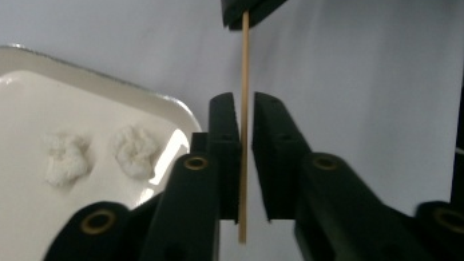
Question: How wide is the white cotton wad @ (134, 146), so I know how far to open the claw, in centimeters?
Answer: 2.1 cm.

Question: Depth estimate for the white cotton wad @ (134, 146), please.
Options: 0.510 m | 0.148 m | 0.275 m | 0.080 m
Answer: 0.148 m

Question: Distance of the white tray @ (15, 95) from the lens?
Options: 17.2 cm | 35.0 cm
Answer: 17.2 cm

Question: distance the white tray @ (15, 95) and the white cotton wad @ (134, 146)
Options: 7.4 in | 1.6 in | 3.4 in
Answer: 3.4 in

